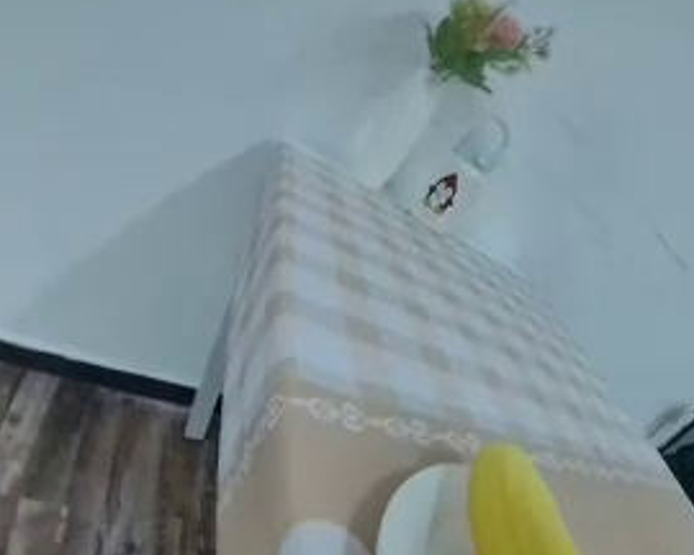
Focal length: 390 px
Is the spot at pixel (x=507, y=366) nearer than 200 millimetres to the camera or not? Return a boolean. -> False
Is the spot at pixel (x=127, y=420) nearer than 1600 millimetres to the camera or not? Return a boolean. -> True
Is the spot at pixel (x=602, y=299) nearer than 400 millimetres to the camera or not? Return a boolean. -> False
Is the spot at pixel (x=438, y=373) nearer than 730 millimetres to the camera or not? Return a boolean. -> True
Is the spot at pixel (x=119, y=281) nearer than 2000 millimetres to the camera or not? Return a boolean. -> True
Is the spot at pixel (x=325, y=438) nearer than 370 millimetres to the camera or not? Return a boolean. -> True
